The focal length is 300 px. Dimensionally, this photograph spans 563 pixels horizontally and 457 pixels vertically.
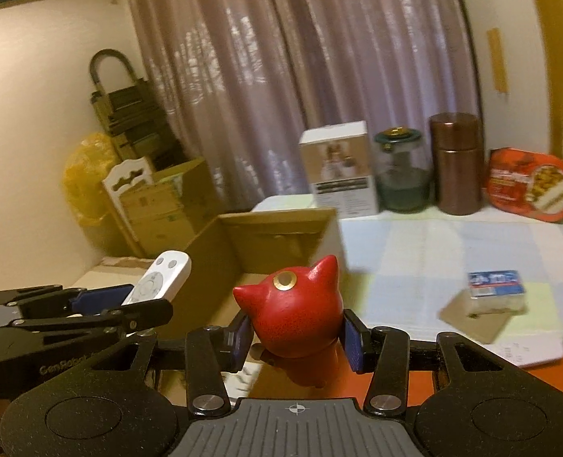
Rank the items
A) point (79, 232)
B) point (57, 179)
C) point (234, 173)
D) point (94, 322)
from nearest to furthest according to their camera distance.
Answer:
point (94, 322) < point (57, 179) < point (79, 232) < point (234, 173)

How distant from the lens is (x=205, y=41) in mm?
1450

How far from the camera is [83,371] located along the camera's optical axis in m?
0.059

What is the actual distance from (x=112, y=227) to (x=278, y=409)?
66.42 inches

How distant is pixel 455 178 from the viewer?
0.513 meters

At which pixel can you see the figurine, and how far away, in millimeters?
(293,319), 113 millimeters

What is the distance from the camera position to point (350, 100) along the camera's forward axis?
53.92 inches

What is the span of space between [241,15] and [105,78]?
37.33 inches

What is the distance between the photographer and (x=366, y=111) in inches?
54.65

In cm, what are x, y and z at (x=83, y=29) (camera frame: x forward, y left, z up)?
(129.1, 126.9, 127.1)

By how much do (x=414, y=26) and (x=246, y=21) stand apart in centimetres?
84.7

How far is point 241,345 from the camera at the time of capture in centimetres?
10.2

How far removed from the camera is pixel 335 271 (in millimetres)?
126

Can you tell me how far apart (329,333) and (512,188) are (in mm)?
575

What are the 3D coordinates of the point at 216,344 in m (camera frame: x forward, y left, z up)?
(0.096, 0.022, -0.039)

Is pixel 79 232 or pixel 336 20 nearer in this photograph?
pixel 336 20

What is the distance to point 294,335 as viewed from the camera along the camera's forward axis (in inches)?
4.41

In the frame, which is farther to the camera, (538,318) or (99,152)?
(99,152)
